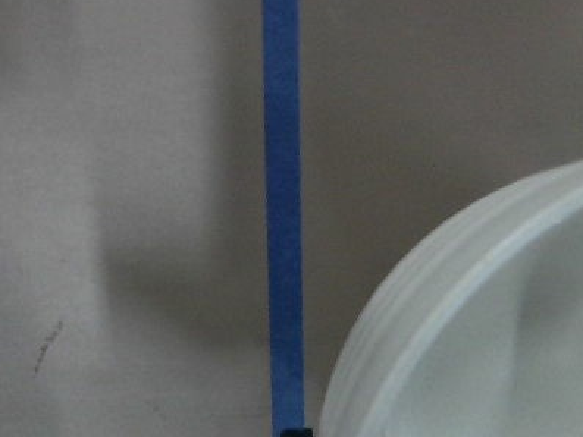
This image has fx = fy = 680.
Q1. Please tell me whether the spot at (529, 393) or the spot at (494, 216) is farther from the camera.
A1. The spot at (529, 393)

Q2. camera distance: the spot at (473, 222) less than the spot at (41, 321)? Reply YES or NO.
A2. YES

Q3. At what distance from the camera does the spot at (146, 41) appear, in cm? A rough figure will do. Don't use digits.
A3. Nineteen centimetres

